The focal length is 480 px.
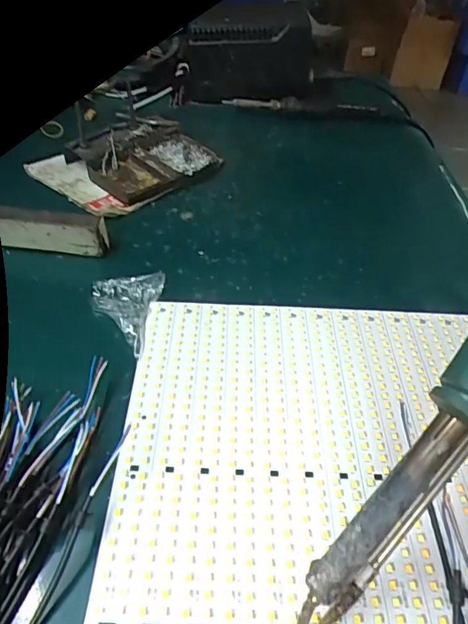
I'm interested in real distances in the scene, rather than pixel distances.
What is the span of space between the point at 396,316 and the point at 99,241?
22.4 centimetres

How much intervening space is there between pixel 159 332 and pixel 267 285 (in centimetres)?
9.2

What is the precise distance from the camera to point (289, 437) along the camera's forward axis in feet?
0.864

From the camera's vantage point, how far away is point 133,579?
0.209 m

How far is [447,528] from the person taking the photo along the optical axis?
0.230 meters

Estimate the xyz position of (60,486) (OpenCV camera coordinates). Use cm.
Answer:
(-8.1, 8.2, 22.3)

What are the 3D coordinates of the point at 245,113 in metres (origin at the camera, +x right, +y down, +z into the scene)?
(0.013, -0.231, 0.556)

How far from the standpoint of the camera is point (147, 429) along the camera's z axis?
26.3 centimetres

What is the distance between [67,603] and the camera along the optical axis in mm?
204

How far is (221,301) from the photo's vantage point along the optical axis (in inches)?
13.32

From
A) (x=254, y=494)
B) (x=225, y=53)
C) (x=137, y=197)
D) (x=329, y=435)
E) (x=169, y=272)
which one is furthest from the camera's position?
(x=225, y=53)

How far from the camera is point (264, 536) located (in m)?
0.225

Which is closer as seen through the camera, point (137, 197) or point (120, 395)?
point (120, 395)

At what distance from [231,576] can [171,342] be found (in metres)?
0.143

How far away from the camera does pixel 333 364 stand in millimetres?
301

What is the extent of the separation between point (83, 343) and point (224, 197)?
20.4 centimetres

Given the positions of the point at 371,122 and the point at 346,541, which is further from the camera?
the point at 371,122

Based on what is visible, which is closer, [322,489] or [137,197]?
[322,489]

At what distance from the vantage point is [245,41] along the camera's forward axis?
54.8 cm

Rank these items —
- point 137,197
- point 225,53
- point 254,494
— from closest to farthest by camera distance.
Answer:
1. point 254,494
2. point 137,197
3. point 225,53

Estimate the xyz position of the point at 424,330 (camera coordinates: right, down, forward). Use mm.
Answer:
(130, 13, 327)

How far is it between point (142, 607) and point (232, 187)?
35.0cm

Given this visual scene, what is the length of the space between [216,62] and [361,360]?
43.6 centimetres
